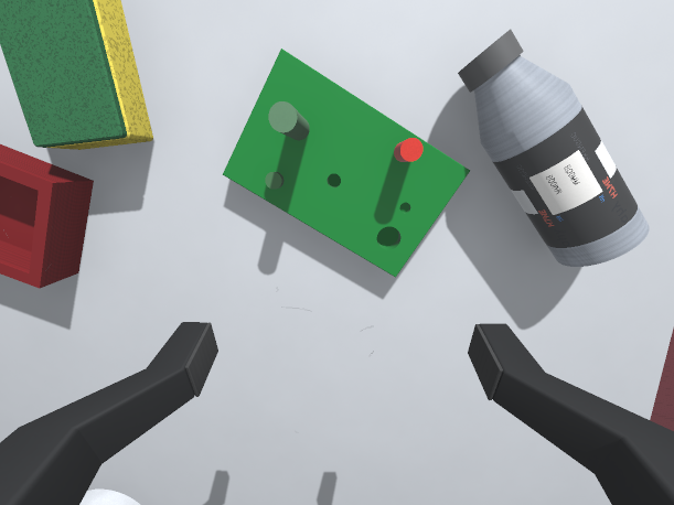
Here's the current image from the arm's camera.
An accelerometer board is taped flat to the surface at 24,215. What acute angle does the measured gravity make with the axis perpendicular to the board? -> About 0 deg.
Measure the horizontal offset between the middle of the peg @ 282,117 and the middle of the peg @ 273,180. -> About 0.03 metres.
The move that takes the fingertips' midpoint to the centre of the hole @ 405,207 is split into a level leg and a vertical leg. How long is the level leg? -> About 0.05 metres.
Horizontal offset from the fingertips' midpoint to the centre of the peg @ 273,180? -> About 0.06 metres.
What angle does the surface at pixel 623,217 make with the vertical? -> About 75 deg.
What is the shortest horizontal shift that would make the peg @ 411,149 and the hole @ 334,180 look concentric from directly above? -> About 0.05 metres.
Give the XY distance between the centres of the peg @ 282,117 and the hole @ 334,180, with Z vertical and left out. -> About 0.04 metres.
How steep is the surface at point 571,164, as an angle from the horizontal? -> About 6 deg.
